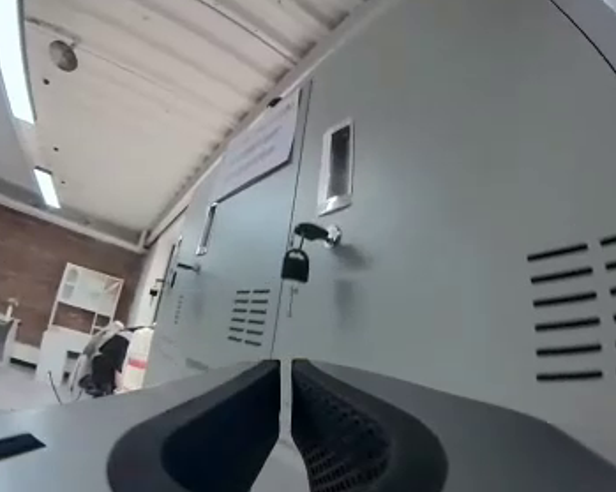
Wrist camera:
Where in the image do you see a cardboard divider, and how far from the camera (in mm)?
No cardboard divider in view
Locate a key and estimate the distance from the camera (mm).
297,254, 209 mm
